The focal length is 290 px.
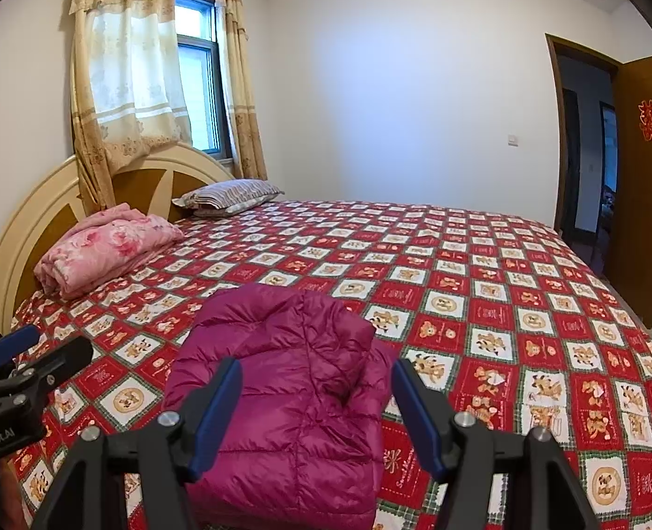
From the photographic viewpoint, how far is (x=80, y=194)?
91.9cm

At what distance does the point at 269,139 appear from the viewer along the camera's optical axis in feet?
7.53

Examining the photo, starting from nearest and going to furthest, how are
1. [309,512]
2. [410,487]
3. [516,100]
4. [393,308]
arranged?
[309,512]
[410,487]
[393,308]
[516,100]

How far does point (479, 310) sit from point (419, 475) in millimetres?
360

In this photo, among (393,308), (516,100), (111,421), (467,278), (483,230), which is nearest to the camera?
(111,421)

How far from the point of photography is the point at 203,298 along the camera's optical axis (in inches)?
23.90

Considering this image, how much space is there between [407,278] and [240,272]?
418mm

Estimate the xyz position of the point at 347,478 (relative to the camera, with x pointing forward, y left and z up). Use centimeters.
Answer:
(17.2, -1.8, -16.0)

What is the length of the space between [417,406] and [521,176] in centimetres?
242.8

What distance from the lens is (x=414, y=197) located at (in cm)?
220.8

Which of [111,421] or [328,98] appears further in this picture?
[328,98]

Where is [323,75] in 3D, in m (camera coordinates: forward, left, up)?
(2.049, 0.002, 1.623)

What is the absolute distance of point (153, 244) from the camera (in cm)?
92.5

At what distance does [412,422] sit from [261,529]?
202mm

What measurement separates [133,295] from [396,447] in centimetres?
71.2

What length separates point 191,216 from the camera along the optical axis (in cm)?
157.8

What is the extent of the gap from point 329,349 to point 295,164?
239.8 centimetres

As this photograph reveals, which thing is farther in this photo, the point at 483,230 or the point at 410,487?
the point at 483,230

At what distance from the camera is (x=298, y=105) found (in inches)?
87.88

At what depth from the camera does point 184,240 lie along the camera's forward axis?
1097 millimetres

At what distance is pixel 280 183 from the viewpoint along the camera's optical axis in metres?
2.51

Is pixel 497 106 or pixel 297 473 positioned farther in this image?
pixel 497 106

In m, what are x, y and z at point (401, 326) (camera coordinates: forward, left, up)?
(0.467, -0.129, -0.103)
